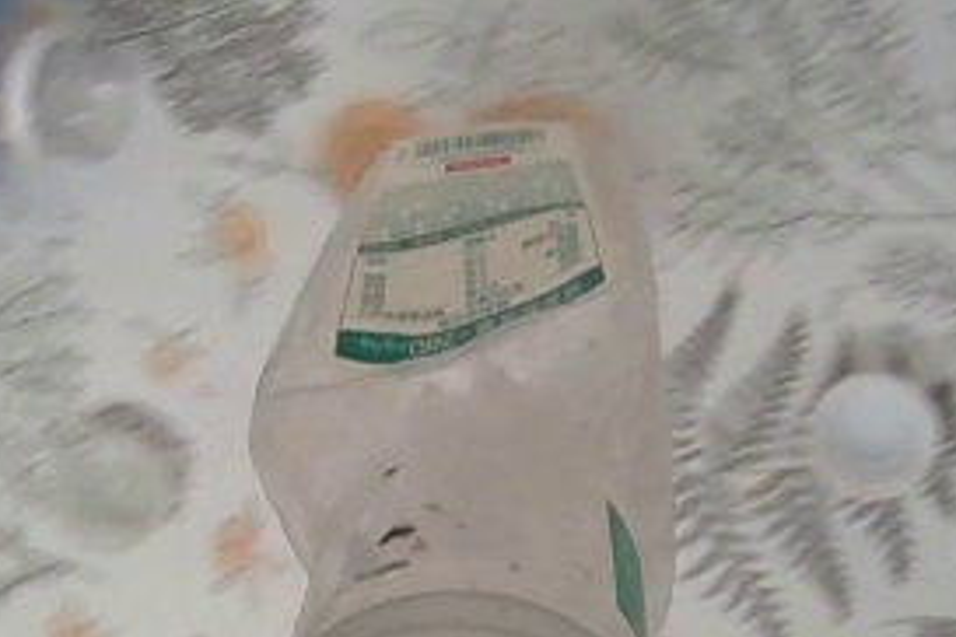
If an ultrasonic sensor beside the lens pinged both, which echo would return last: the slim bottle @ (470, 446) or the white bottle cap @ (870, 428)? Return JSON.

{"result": "the white bottle cap"}

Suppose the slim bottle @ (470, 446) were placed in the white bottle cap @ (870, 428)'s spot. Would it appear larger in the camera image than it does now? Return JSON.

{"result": "no"}

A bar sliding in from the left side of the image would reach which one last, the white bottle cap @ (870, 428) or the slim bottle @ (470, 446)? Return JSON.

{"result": "the white bottle cap"}

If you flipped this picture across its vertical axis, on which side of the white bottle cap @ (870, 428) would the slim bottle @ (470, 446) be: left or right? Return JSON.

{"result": "right"}

